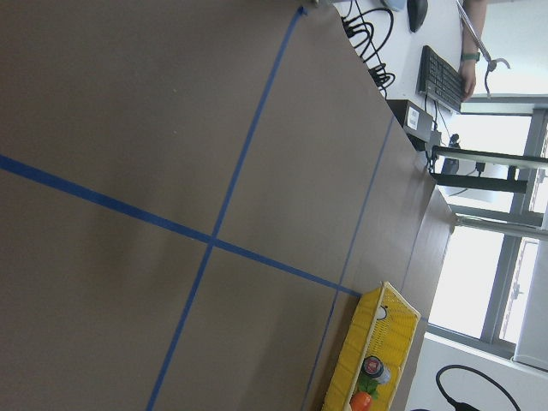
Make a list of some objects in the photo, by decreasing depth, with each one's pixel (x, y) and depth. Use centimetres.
1. black keyboard: [437, 80], 129.0 cm
2. black power supply box: [417, 123], 110.0 cm
3. yellow plastic basket: [384, 324], 102.6 cm

